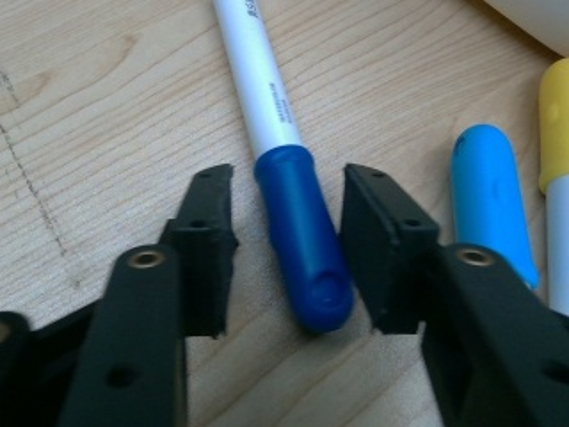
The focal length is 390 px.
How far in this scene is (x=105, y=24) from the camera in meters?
0.144

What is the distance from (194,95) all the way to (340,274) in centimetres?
8.0

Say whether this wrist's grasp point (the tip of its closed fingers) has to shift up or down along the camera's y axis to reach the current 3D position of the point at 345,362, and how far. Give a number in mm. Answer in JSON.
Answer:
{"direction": "down", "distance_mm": 41}

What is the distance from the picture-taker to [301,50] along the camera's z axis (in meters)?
0.141

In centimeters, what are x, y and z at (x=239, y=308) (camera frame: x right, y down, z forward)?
(-1.2, 2.5, 10.0)

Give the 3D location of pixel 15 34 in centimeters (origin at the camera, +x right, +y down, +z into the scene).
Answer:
(-10.2, -6.8, 14.0)

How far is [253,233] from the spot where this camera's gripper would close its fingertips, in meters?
0.013

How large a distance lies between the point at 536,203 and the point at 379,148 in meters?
0.048

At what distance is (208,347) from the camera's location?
96 millimetres

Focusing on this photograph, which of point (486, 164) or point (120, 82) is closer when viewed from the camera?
point (486, 164)

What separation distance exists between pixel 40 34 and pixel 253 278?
12.5 cm

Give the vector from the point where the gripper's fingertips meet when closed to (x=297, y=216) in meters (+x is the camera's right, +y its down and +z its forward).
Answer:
(0.004, 0.005, -0.009)

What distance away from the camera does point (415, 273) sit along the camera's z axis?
7.5cm

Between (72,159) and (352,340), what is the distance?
0.326 ft

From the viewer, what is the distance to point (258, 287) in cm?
10.3

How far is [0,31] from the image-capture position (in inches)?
5.53

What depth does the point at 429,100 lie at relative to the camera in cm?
13.3

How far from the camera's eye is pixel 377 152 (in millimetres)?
123

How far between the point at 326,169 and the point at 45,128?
0.303ft

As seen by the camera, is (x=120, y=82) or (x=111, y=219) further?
(x=120, y=82)

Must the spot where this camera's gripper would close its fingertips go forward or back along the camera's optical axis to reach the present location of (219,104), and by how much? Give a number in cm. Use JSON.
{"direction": "forward", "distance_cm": 2.1}

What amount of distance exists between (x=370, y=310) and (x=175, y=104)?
9.2 centimetres

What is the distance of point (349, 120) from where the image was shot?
12.8 cm

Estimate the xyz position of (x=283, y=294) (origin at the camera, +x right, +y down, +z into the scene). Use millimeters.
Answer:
(0, 21, 103)
